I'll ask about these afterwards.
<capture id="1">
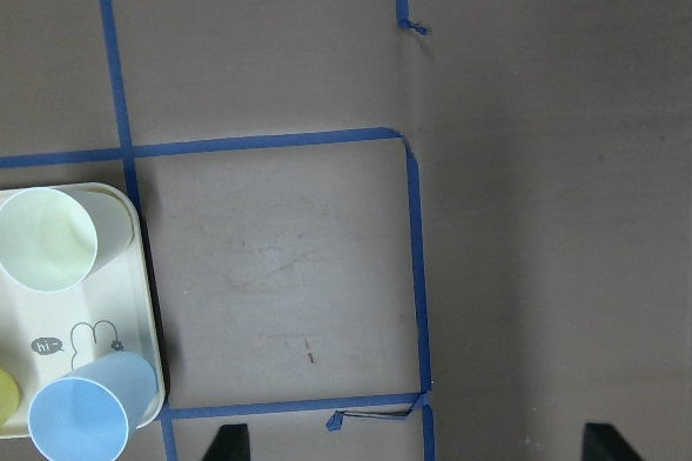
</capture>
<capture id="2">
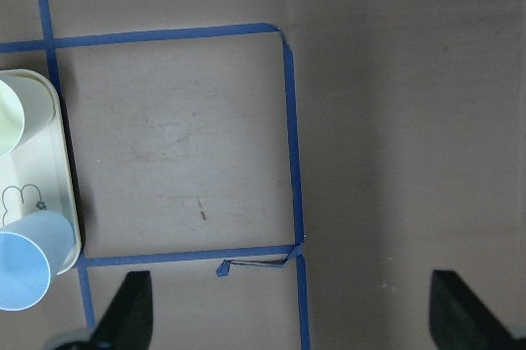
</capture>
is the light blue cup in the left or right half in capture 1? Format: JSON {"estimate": "left"}
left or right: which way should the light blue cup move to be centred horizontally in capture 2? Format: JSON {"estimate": "right"}
